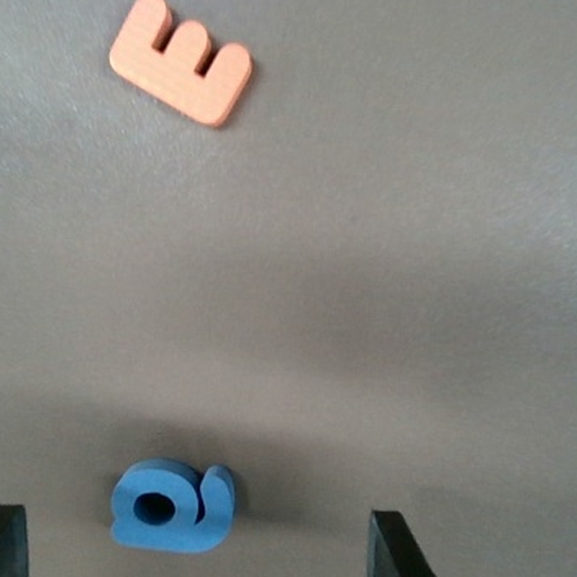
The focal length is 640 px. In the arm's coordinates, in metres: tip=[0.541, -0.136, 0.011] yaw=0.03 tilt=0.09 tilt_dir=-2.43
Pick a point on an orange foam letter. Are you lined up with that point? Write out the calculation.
Orange foam letter: pixel (169, 76)
Where the gripper would land: (201, 532)
Gap right in the picture ≈ -0.004 m
Gap up in the picture ≈ 0.118 m
Picture right, in the arm's axes = (cos(yaw), sin(yaw)) = (cos(0.03), sin(0.03)) = (1.000, 0.030)
Picture up, in the arm's axes = (-sin(yaw), cos(yaw)) = (-0.030, 1.000)
Move = gap right × picture right + gap up × picture up = -0.004 × (1.000, 0.030) + 0.118 × (-0.030, 1.000) = (-0.008, 0.118) m
New position = tip + move = (0.541, -0.136) + (-0.008, 0.118) = (0.533, -0.018) m
Length of the move = √((-0.008)² + 0.118²) = 0.118 m
Lined up (within 0.02 m)? 0.118 ≥ 0.02, so no
